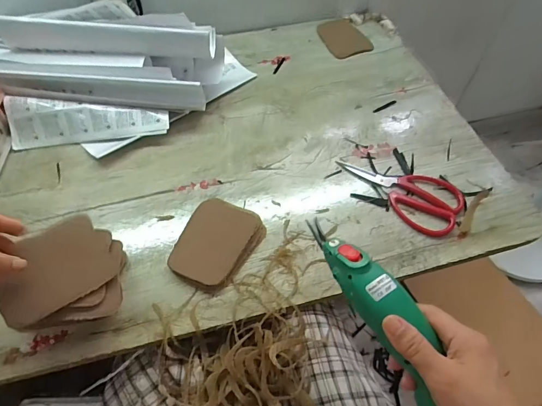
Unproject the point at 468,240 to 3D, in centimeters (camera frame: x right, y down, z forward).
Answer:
(27.7, 5.2, 52.4)

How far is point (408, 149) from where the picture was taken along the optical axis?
0.626 m

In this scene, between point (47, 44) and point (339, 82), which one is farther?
point (339, 82)

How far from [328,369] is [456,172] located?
37.2 cm

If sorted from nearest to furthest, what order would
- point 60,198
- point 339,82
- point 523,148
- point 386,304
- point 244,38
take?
1. point 386,304
2. point 60,198
3. point 339,82
4. point 244,38
5. point 523,148

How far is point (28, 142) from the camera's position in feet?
2.019

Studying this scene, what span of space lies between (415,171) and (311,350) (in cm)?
33.2

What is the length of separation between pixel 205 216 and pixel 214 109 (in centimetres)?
25.0

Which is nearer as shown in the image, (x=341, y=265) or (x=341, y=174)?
(x=341, y=265)

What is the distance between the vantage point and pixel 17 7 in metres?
0.760

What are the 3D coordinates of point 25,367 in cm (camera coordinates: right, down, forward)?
(-27.9, 18.6, 42.4)

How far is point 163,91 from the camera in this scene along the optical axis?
0.660m

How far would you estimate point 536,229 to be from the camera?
0.534 metres

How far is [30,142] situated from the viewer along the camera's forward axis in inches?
24.24

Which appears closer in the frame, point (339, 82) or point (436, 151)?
point (436, 151)

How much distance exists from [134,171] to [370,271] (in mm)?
418

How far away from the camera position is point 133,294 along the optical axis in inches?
18.64

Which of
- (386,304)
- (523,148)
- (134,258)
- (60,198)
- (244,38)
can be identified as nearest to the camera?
(386,304)

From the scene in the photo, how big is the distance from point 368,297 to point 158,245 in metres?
0.302

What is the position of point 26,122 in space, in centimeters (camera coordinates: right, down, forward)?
(-40.0, -13.2, 61.1)

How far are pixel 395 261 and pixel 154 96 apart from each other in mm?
483

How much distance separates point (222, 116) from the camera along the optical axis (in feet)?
2.190

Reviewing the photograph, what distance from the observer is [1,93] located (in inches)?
23.96
